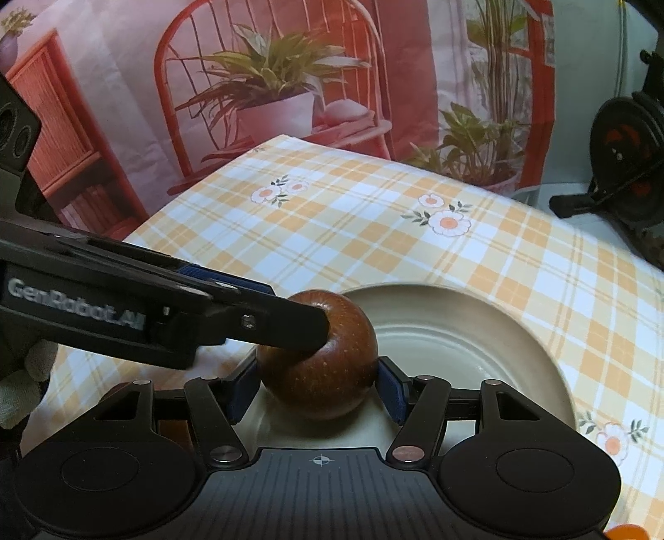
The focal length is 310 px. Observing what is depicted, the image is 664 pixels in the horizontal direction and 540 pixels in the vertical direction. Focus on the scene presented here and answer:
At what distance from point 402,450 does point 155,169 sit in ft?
2.038

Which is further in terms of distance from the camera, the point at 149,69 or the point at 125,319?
the point at 149,69

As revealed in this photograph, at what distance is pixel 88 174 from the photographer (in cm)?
45.7

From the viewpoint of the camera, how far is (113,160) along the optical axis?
46.2cm

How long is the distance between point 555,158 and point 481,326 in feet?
4.234

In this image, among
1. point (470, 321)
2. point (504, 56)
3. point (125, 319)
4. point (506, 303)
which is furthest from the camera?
point (504, 56)

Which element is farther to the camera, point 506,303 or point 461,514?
point 506,303

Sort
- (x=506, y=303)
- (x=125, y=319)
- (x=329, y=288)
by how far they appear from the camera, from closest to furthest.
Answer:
(x=125, y=319) → (x=506, y=303) → (x=329, y=288)

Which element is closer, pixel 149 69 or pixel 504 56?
pixel 149 69

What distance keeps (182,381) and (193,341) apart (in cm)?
16.4

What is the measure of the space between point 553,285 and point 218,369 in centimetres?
26.2

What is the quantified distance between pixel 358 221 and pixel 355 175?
9.5 centimetres

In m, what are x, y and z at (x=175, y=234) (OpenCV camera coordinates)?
(-0.172, -0.069, 0.345)

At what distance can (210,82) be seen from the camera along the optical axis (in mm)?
423

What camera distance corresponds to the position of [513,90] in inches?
19.61

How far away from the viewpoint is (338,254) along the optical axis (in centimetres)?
26.1

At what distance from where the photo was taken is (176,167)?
523 mm

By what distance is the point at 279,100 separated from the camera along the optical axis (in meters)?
0.475

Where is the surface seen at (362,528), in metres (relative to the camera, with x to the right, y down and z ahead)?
(0.007, 0.037, 0.037)

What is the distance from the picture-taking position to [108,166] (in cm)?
46.5

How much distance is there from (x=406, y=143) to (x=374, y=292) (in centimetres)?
53.0

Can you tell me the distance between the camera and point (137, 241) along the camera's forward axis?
36.0cm

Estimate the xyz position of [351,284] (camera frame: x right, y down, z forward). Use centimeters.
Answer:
(2.6, -0.5, 23.5)
